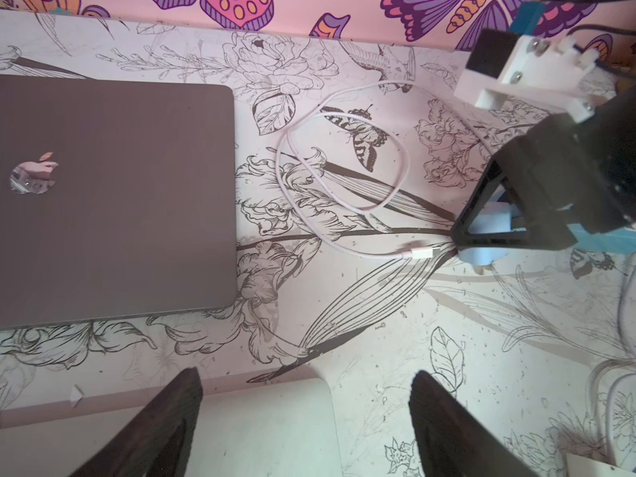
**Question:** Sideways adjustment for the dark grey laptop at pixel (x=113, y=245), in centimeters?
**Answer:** Around 14.3 centimeters left.

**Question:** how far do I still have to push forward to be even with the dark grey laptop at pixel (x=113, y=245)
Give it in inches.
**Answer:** 4.3 inches ahead.

